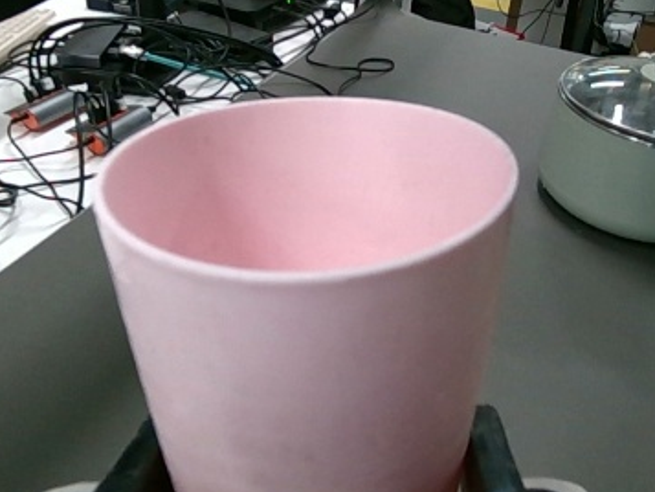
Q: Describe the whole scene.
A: A pink cup is held between dark gripper fingers above a grey surface. A pale green pot with a glass lid sits to the right, and a tangle of black cables and electronics lies on a white surface at the upper left.
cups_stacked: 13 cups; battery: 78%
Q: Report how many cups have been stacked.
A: 13 cups have been stacked.
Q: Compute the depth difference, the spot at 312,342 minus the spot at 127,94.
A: Approx. -91.0 cm
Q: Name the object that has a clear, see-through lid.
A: It is a pale green cooking pot.
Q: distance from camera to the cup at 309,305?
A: Approx. 9.0 cm
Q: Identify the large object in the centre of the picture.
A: A pink cup.
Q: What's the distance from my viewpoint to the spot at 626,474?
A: Approx. 55.5 cm
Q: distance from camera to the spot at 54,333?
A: Approx. 65.5 cm
